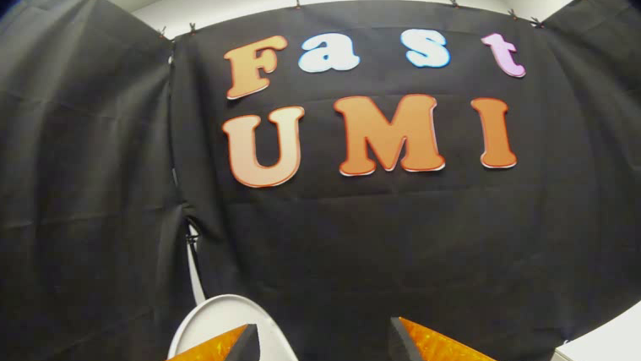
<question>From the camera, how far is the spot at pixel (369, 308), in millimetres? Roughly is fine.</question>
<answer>Approximately 1020 millimeters</answer>
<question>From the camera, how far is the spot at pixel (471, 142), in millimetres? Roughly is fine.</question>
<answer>Approximately 988 millimeters</answer>
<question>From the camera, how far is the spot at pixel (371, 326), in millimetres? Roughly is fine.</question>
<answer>Approximately 1017 millimeters</answer>
